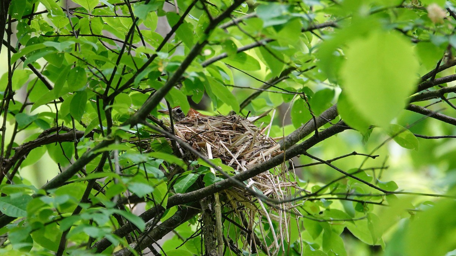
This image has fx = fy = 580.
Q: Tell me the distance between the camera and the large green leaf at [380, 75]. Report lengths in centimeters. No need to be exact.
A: 44
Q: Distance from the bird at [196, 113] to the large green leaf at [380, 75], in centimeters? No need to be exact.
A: 68
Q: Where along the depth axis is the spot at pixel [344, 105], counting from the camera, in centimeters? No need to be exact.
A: 58
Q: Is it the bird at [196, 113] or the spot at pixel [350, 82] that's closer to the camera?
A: spot at pixel [350, 82]
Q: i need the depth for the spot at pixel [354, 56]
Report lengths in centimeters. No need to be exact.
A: 44
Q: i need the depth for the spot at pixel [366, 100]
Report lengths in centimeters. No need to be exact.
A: 44
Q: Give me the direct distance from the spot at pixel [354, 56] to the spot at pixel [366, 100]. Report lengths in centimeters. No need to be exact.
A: 4
